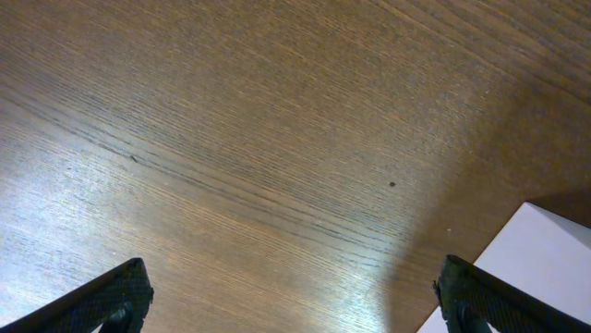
Looking through the camera, the surface at (x=504, y=70) is about 18.3cm away.
The range from the camera to the surface at (x=333, y=186) is 21.8cm.
In the real scene, the surface at (x=126, y=300) and the surface at (x=333, y=186) are separated by 15.6cm, point to point.
The range from the camera to the surface at (x=90, y=274) is 26.4cm.
In this image, the depth of the surface at (x=524, y=302) is roughly 6.4cm.
From the look of it, the surface at (x=241, y=143) is 21.0cm from the camera.
Taking the surface at (x=126, y=300) as the reference, the surface at (x=226, y=316) is farther away by 19.1cm.
